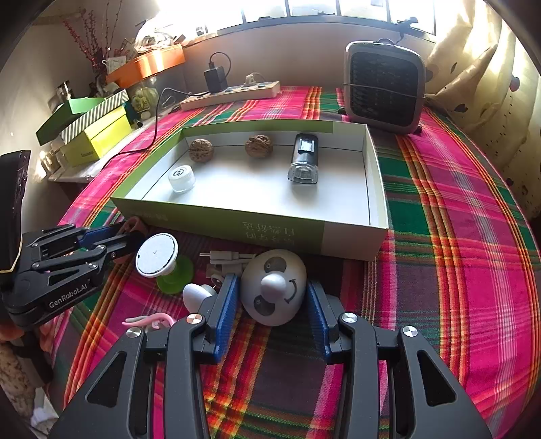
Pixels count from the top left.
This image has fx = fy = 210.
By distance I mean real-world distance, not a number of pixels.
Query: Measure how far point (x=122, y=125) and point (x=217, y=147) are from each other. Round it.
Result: ~42 centimeters
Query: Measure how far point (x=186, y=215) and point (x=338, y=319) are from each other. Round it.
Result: ~12 centimeters
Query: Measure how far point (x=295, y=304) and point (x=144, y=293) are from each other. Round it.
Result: ~12 centimeters
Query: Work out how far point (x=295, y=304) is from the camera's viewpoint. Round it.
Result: ~11 centimeters
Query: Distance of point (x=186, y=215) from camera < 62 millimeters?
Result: No
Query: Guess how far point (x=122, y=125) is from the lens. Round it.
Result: ~42 centimeters
